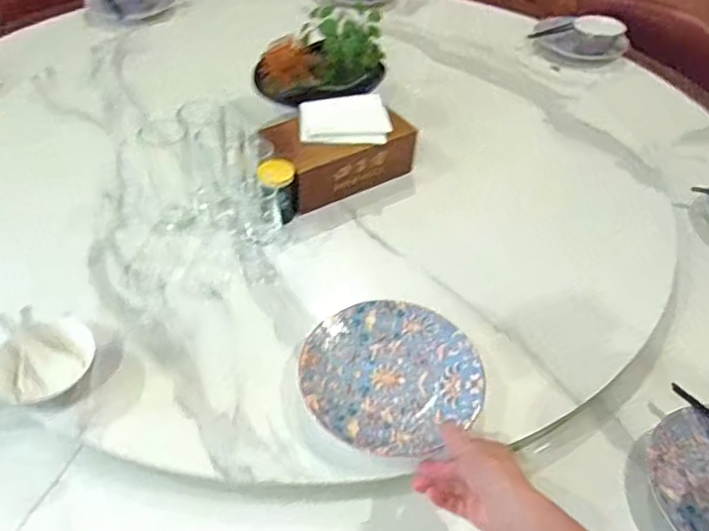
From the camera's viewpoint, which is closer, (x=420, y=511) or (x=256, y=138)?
(x=420, y=511)

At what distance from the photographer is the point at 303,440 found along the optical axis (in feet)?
2.151

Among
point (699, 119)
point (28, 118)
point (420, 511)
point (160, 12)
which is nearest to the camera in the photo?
point (420, 511)

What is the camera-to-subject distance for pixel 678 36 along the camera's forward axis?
1.705 metres

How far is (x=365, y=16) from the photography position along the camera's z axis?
42.28 inches

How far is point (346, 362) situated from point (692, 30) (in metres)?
1.542

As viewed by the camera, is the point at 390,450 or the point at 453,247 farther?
the point at 453,247

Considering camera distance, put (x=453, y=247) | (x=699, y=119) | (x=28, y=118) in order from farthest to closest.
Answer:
1. (x=699, y=119)
2. (x=28, y=118)
3. (x=453, y=247)

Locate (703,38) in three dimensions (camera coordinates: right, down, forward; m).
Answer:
(0.930, -0.607, 1.634)

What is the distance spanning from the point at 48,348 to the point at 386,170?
539 mm

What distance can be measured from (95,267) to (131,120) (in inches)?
14.47

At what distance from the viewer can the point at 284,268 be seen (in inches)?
32.96

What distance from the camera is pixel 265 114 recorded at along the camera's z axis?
3.605 feet

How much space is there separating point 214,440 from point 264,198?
1.181ft

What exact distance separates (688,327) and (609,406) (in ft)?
0.783

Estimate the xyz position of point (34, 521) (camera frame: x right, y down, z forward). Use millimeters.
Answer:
(-323, 259, 596)

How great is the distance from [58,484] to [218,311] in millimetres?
265

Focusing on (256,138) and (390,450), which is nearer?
(390,450)

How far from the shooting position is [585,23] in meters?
1.340

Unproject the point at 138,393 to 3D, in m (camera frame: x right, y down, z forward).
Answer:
(-0.250, 0.148, 0.686)

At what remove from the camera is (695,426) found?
708 mm

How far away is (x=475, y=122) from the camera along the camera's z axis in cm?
113.6

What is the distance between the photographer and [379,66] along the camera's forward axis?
105.3 cm
